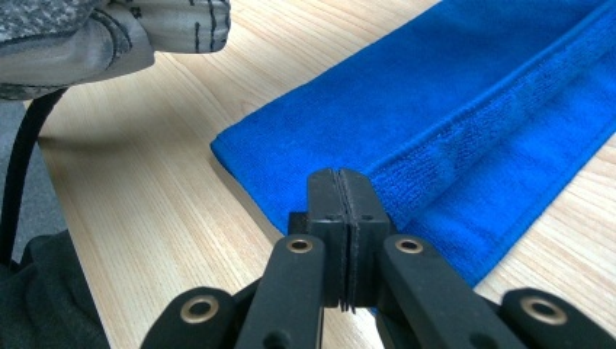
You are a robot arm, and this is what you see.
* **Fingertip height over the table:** 0.050 meters
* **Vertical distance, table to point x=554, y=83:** 0.015 meters
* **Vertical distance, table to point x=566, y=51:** 0.024 meters
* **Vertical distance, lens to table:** 0.147 meters
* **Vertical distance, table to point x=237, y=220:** 0.000 meters
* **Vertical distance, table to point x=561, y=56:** 0.024 meters
